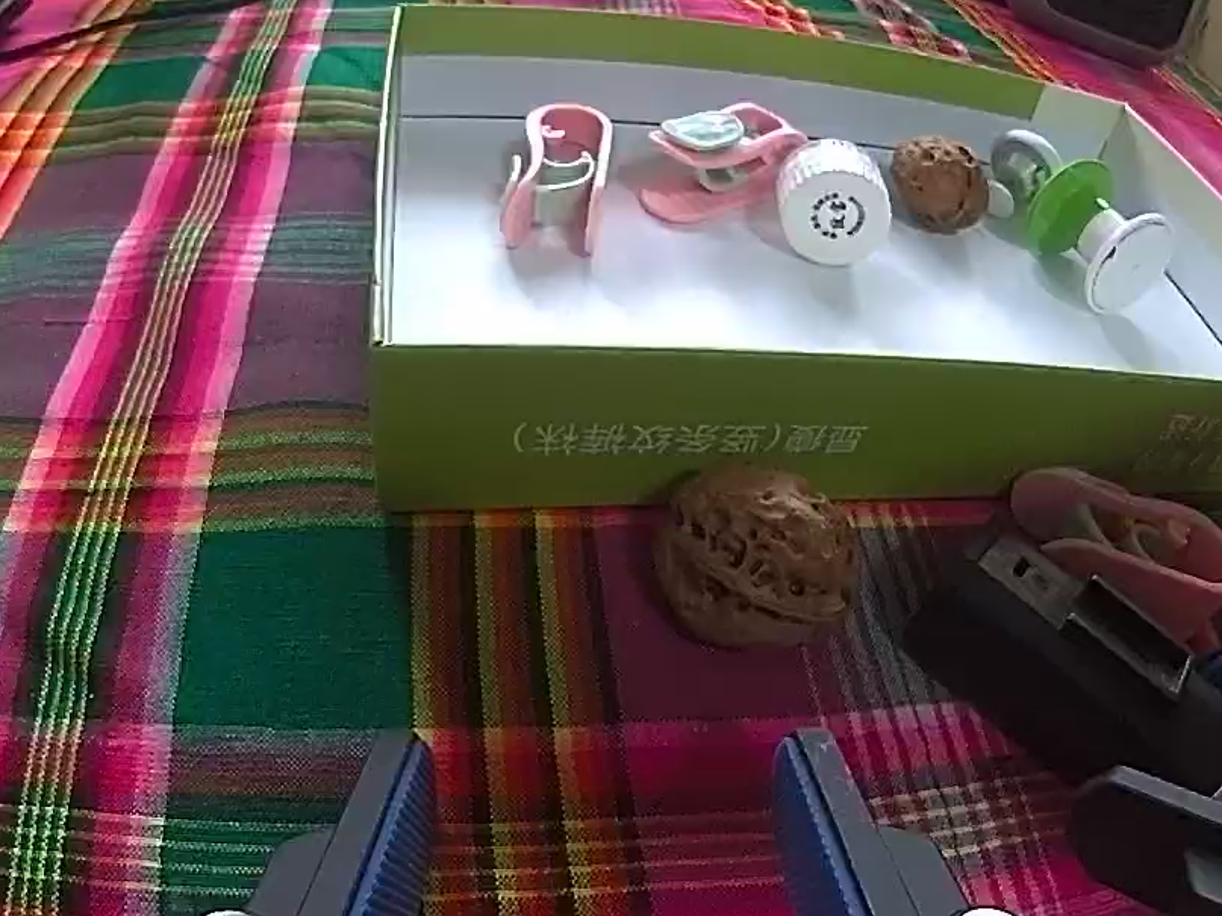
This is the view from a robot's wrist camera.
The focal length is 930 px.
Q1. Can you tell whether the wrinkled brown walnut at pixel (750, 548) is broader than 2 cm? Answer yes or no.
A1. yes

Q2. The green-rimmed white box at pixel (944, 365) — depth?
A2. around 14.4 cm

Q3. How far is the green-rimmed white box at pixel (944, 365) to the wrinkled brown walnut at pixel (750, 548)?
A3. around 4.7 cm

